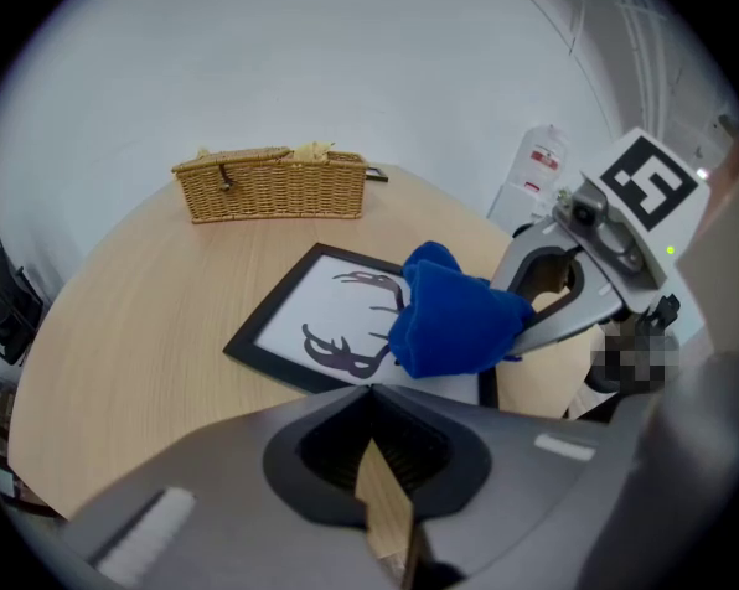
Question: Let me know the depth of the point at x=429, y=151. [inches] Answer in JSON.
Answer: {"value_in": 31.4}

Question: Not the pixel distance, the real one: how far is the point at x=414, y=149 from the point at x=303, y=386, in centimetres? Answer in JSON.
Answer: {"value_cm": 105.2}

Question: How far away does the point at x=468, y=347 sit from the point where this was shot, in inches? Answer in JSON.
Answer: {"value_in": 3.9}

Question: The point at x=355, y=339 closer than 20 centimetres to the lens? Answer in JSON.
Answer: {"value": true}

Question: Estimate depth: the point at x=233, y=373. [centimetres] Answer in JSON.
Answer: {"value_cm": 11.1}

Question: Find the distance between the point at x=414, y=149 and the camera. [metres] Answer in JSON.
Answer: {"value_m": 0.772}

